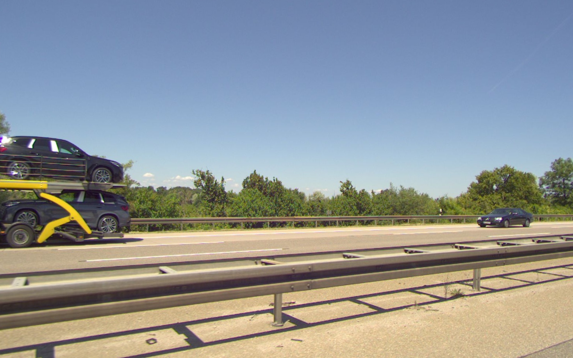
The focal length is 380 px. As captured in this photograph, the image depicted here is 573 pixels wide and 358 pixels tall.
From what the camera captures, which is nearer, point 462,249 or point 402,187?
point 462,249

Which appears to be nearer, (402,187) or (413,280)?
(413,280)

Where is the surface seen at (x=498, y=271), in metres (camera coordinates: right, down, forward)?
(4.37, 1.84, 8.22)

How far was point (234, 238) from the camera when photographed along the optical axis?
15.2 m

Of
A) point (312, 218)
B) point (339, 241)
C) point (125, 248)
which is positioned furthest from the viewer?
point (312, 218)

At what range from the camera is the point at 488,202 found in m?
50.0

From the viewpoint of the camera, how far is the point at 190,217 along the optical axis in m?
22.4

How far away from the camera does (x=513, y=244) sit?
6.70 metres

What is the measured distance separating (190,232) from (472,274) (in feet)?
46.4

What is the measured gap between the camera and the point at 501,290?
20.9 feet

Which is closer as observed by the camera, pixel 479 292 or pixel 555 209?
pixel 479 292

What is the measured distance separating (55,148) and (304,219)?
18.5 meters

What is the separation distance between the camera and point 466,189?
53.7 m

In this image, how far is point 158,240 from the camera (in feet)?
46.8

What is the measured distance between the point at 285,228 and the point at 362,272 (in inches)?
672

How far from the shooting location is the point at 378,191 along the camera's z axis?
3432 cm

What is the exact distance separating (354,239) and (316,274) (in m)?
10.7

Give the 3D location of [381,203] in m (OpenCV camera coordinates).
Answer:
(8.10, 2.02, 33.85)

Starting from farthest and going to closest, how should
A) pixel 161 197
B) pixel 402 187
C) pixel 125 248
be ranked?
pixel 402 187 → pixel 161 197 → pixel 125 248

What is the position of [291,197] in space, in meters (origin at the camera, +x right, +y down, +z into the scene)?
(0.38, 1.36, 28.80)

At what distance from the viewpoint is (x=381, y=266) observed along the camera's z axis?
200 inches

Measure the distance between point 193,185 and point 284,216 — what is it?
6767 mm

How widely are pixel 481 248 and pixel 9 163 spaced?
14.1 meters
